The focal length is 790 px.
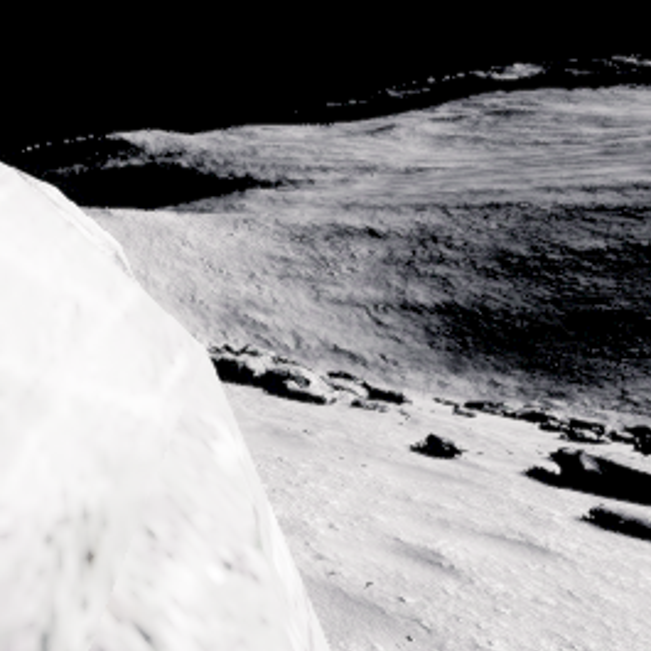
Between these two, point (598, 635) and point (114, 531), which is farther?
point (598, 635)

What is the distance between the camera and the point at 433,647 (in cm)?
419

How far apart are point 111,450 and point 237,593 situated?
1.11 ft

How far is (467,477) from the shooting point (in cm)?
882

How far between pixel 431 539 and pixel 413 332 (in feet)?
229

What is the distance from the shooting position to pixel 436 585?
5084mm

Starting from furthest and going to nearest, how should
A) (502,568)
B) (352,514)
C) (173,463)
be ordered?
(352,514) > (502,568) > (173,463)

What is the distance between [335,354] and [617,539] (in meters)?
62.5

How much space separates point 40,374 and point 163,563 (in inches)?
15.1

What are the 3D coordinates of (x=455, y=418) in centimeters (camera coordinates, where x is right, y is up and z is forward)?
(217, -155, 1582)

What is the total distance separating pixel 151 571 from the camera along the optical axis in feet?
4.50

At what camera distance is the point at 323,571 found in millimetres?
4911

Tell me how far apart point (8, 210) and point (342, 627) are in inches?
123

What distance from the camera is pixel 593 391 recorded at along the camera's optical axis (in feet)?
199

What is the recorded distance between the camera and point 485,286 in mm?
85023

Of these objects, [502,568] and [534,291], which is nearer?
[502,568]

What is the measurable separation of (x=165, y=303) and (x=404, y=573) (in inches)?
2751

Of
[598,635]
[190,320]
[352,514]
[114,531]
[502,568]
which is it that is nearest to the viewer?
[114,531]

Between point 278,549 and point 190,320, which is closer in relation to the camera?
point 278,549

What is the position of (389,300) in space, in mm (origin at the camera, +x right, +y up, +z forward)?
(5652, 2898, 82431)

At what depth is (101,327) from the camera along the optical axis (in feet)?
5.30

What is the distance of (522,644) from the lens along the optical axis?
4.47 m

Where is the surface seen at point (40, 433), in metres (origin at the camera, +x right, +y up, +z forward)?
(-0.49, -0.19, 1.33)
